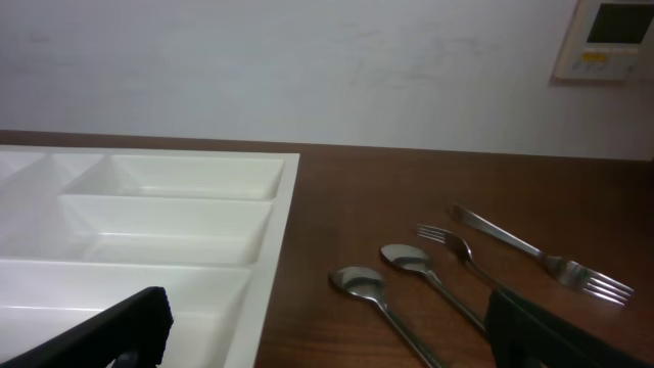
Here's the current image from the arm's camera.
Input: Taking rightward in the camera view as positive, is the sideways position of the metal fork at (585, 280) minus that of the gripper positive or negative?
Output: positive
Input: In standard pixel coordinates, does the metal fork at (585, 280) have a smaller x-coordinate than the large metal spoon at (358, 280)?
Output: no
